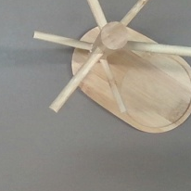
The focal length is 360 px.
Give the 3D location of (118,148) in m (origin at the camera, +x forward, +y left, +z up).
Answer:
(0.613, -0.038, -0.091)

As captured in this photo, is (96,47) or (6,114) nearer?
(96,47)

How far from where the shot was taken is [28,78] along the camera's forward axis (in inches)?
23.50

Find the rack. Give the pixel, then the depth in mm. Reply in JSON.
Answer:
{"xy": [129, 63], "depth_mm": 598}

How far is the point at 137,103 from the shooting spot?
602 millimetres

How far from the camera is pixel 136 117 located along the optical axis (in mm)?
604

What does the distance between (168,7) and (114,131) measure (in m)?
0.222

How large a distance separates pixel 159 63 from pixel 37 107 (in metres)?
0.214

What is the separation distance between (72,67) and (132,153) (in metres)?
0.178

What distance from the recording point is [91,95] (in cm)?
59.6

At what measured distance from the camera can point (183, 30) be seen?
2.003ft

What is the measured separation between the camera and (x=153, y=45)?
37.3cm

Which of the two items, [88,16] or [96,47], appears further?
[88,16]

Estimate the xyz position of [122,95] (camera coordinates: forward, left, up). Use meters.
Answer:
(0.599, -0.044, 0.000)

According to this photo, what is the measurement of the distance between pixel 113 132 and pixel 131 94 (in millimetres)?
71

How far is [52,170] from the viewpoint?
0.607 metres

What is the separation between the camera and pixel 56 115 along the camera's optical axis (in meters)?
0.603
